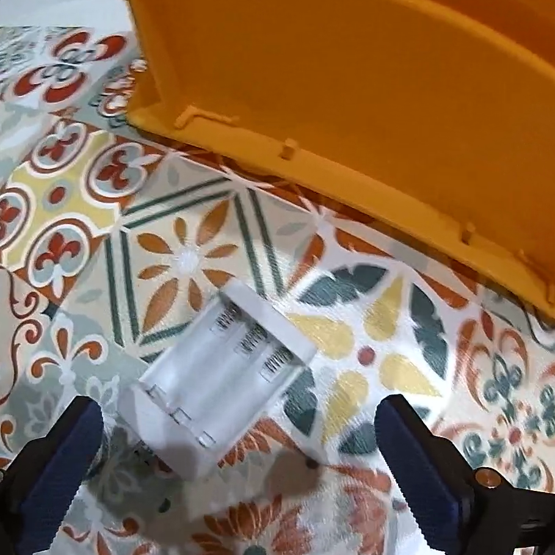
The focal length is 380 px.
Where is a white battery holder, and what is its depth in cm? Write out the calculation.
Pixel: (217, 385)
Edges: (150, 448), (280, 313)
Size in the image = √((280 − 150)² + (448 − 313)²) = 187 px
True size ≈ 7.4 cm
Depth = focal length × true size / size in the image = 380 × 7.4 / 187 = 15.0 cm
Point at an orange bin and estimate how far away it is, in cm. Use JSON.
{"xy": [386, 79], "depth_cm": 10.5}
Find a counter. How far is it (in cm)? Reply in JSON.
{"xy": [507, 391], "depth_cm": 14.7}
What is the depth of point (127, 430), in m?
0.153
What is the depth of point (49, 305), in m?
0.172
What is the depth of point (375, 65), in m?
0.101
